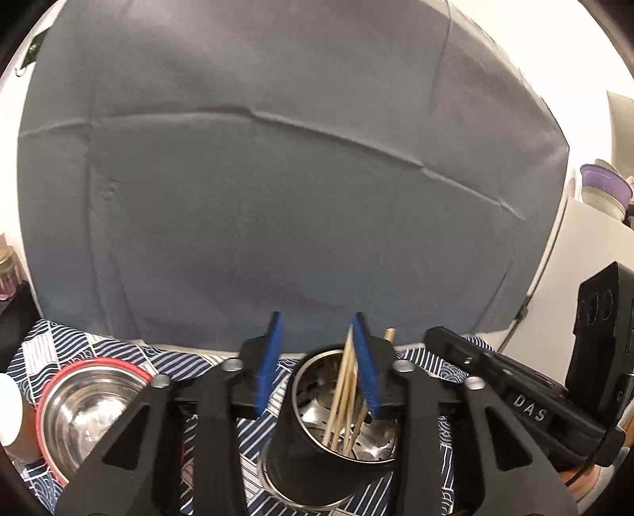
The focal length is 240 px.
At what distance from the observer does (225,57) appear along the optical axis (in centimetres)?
16.9

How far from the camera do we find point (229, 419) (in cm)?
5.5

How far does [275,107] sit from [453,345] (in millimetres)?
254

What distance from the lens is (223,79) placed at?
180 millimetres

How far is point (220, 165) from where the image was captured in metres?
0.219

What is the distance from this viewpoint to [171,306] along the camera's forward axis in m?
0.273

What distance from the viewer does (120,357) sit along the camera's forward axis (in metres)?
0.244

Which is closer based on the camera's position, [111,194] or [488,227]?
[111,194]

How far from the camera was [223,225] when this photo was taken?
24.8cm

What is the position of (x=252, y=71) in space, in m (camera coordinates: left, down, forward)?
(0.063, -0.185, 0.184)

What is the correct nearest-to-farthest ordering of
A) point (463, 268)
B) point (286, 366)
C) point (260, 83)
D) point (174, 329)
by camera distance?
point (260, 83), point (174, 329), point (286, 366), point (463, 268)

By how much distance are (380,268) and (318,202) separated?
130 millimetres

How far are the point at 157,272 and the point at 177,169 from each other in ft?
0.409

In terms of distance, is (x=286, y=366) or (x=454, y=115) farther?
(x=286, y=366)

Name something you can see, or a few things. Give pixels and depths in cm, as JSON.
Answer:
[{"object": "grey fabric backdrop", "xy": [277, 178], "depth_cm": 24.1}, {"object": "black metal utensil cup", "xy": [301, 448], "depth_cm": 11.0}]

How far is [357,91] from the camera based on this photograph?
21.8 cm

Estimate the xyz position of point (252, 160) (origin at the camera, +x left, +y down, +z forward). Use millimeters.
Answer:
(63, -98, 226)

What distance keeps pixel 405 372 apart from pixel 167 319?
314 mm
